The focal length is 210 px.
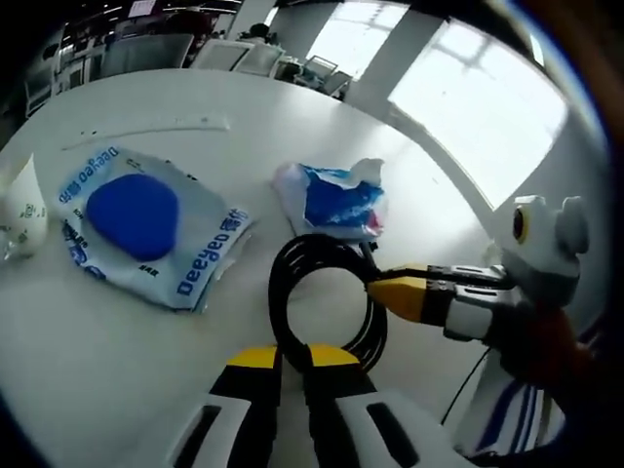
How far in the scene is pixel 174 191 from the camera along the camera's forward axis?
0.538ft

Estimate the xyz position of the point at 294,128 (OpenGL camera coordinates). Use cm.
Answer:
(-1.2, 23.1, -35.1)

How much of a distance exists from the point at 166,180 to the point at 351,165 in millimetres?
300

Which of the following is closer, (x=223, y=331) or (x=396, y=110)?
(x=223, y=331)

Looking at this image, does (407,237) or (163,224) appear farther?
(407,237)

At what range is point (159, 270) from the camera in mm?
126

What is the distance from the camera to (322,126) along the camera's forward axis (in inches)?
16.19

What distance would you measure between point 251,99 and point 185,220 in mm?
385

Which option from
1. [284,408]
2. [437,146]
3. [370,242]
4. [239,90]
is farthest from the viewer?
[437,146]

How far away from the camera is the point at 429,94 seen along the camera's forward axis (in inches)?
57.55

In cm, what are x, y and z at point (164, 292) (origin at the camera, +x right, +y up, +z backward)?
(-9.6, -3.1, -12.0)

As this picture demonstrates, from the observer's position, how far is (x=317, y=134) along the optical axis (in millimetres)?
372

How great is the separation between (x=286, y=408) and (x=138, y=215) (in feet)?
0.635

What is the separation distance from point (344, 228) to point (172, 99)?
1.417ft

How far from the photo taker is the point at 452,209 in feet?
1.767

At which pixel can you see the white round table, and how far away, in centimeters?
(292, 136), 32.6 centimeters

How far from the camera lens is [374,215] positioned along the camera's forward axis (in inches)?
10.11

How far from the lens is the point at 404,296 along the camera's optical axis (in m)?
0.124
